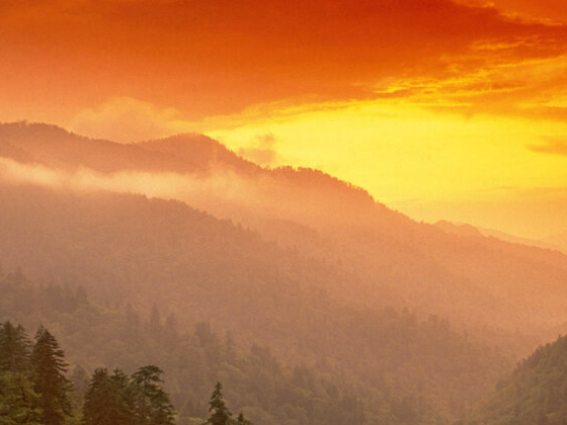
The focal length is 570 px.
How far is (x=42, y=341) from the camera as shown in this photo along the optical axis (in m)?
58.9

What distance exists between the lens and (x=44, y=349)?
57.4 metres

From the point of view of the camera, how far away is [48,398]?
4972cm

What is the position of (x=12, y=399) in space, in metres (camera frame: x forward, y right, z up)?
(39.71, -17.05, -11.94)

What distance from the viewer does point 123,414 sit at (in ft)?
167

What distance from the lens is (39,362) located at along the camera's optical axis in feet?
183

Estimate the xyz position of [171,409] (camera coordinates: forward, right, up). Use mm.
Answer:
(72730, -13013, -23899)

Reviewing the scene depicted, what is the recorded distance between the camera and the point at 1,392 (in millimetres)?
49281

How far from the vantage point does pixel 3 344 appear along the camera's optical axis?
230ft

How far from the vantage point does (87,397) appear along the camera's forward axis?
174 feet

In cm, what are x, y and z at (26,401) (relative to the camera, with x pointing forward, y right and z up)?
(3778, -1540, -1152)

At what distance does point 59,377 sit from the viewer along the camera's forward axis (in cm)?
5693
